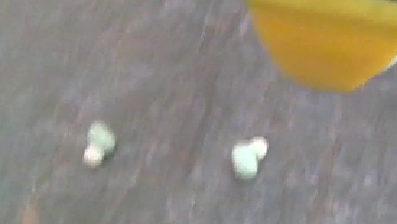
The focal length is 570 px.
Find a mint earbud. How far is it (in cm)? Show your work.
Position in the image: (95, 144)
Opposite edges: (96, 166), (105, 123)
Size in the image = √((105 − 96)² + (166 − 123)²) = 44 px
Real size ≈ 2.7 cm
Depth = focal length × real size / size in the image = 570 × 2.7 / 44 = 35.0 cm
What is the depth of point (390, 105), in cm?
37.0
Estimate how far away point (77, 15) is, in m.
0.47
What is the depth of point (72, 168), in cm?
35.6
